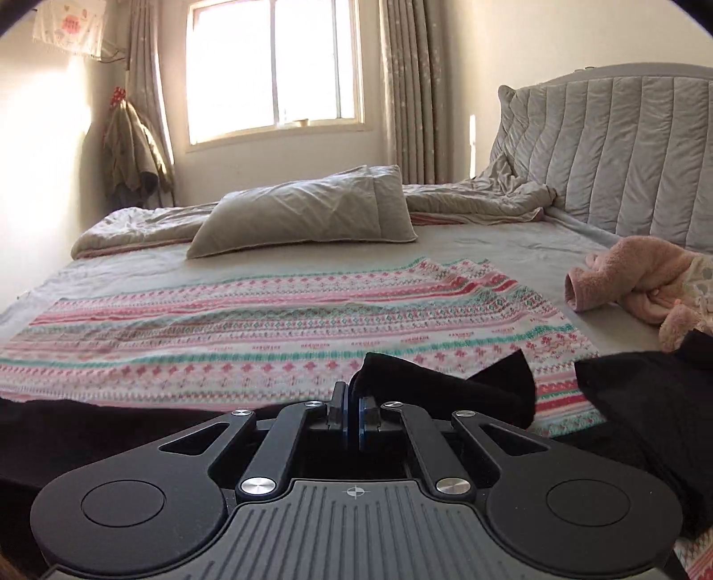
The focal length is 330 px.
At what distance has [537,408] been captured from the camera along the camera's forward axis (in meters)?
0.309

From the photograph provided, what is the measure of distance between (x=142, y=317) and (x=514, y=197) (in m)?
1.228

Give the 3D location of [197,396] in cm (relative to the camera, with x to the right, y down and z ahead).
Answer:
(-19.3, 10.4, 35.6)

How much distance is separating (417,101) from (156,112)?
1956mm

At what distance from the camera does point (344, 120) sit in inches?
88.66

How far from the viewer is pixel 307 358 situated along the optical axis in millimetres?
426

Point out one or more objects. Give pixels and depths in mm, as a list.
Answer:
- striped blanket (268, 312): 538 mm
- pillow (308, 209): 870 mm

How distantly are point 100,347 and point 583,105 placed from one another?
5.118ft

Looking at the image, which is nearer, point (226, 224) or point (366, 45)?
point (226, 224)

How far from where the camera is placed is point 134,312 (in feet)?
1.872

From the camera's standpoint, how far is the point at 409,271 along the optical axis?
684 mm

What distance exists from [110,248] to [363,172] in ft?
3.322

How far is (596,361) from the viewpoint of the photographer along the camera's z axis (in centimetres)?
32.5

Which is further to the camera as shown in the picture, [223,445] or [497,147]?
[497,147]

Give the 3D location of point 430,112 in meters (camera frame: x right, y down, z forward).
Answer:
(0.539, -1.462, 2.113)

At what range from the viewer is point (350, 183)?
924 millimetres

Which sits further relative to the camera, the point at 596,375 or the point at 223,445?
the point at 596,375

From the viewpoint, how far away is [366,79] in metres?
2.064
